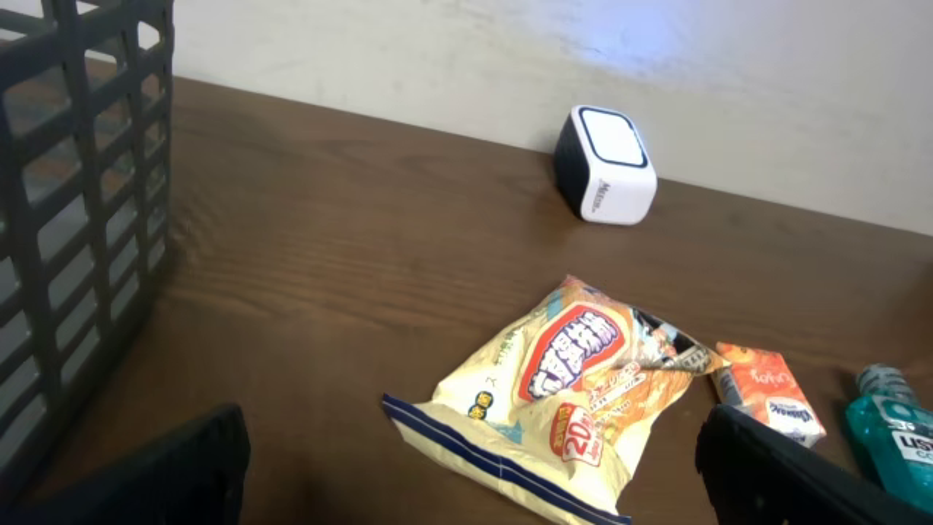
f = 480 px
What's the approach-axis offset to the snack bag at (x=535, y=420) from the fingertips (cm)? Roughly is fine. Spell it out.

Twelve centimetres

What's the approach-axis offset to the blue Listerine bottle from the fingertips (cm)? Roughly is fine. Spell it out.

Seventeen centimetres

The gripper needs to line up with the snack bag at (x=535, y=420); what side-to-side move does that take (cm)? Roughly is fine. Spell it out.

Right by four centimetres

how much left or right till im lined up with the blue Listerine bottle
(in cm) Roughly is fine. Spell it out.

Right by twenty-nine centimetres

